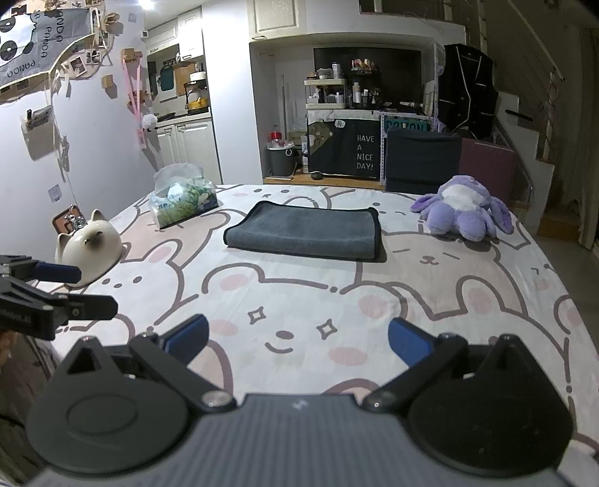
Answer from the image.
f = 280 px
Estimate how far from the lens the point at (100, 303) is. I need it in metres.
It's about 0.161m away.
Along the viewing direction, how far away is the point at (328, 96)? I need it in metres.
I'd say 1.966m.
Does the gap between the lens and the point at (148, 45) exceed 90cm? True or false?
true
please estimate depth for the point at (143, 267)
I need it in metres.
That's 0.501m.
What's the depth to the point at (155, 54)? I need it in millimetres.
Somewhere near 2035mm.
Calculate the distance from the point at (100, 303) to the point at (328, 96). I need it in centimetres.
Straight line: 225.4cm.
